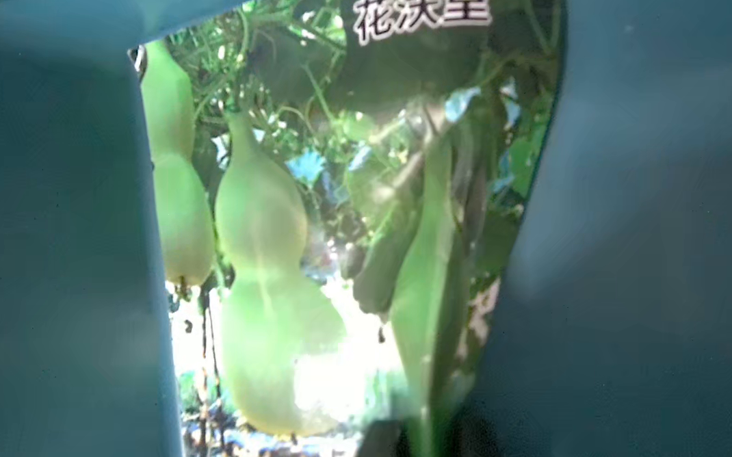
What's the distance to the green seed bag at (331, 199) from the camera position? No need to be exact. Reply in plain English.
The camera sees the green seed bag at (331, 199) at a depth of 10 centimeters.
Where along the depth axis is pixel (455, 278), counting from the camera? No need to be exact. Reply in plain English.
The image puts pixel (455, 278) at a depth of 9 centimeters.
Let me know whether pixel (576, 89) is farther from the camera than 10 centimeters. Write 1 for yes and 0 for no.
0
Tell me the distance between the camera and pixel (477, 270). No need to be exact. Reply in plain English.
In this image, the depth of pixel (477, 270) is roughly 9 centimeters.
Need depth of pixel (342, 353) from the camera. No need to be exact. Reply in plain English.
The camera is separated from pixel (342, 353) by 10 centimeters.
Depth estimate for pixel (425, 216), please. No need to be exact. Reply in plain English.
The range from the camera to pixel (425, 216) is 9 centimeters.
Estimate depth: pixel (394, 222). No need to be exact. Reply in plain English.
Pixel (394, 222) is at a depth of 9 centimeters.
